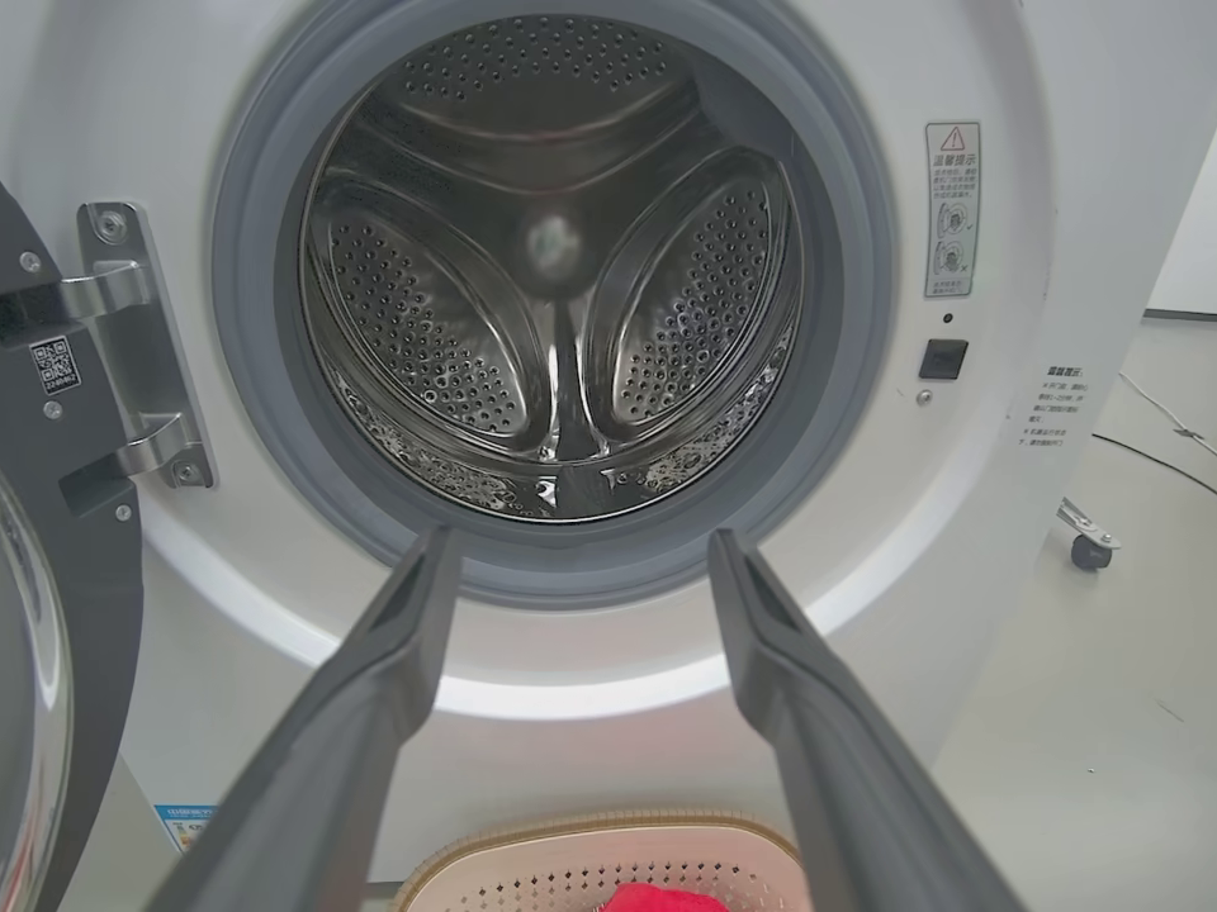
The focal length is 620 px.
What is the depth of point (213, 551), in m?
0.323
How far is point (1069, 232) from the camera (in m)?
0.263
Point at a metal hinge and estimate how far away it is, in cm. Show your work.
Pixel: (113, 299)
Opposite edges: (87, 203), (160, 475)
Size in pixels = √((160 − 87)² + (475 − 203)²) = 282 px
Real size ≈ 11.9 cm
Depth = focal length × real size / size in pixels = 620 × 11.9 / 282 = 26.2 cm
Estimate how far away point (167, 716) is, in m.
0.370
